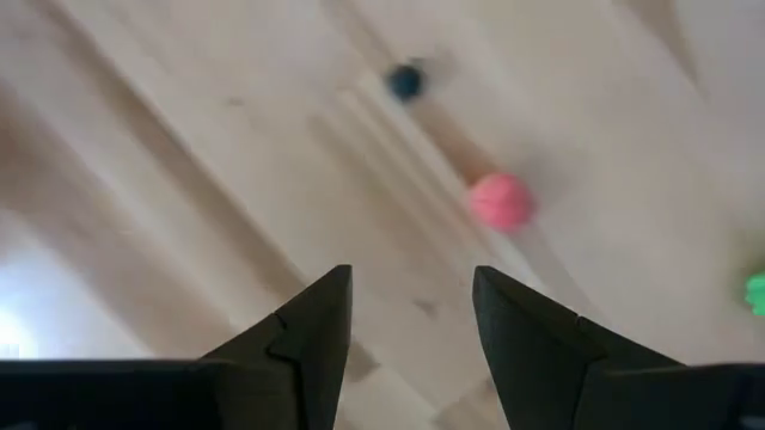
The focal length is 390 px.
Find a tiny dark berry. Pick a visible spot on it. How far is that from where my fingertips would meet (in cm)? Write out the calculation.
Where the fingertips would meet: pixel (421, 286), depth ≈ 11.0 cm
Tiny dark berry: pixel (405, 79), depth ≈ 16.2 cm
Forward = object depth − fingertip depth = 16.2 − 11.0 = 5.2 cm
Right of the fingertips ≈ -0.2 cm
Down from the fingertips ≈ -7.7 cm
Total distance = √(forward² + right² + down²) = √(5.2² + (-0.2)² + (-7.7)²) = 9.3 cm
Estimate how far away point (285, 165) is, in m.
0.176
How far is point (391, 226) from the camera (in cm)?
18.0
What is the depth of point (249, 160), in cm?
17.6
